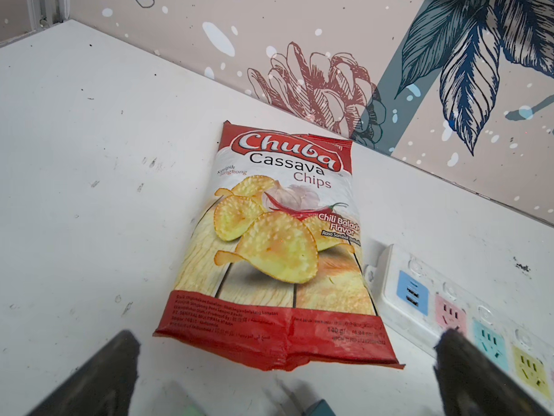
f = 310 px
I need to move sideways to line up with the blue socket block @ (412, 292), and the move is 5.2 in to the right.
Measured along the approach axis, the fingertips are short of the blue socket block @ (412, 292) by 6.4 in.
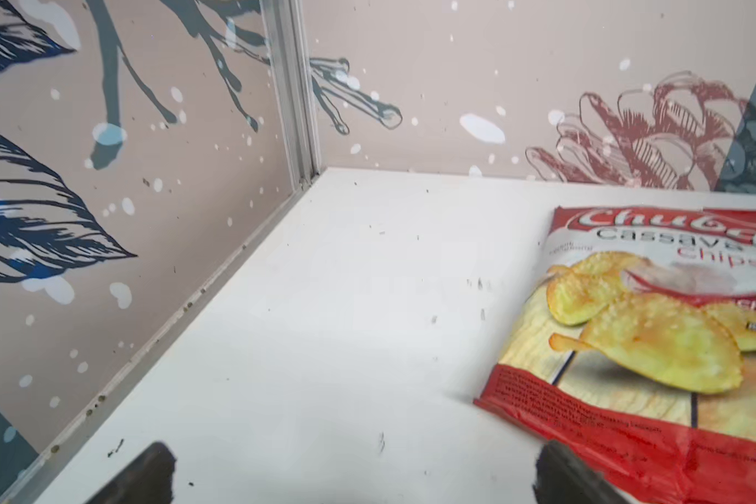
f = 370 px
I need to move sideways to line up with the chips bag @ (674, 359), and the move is 7.1 in to the right.
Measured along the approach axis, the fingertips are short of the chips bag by 3.6 in.
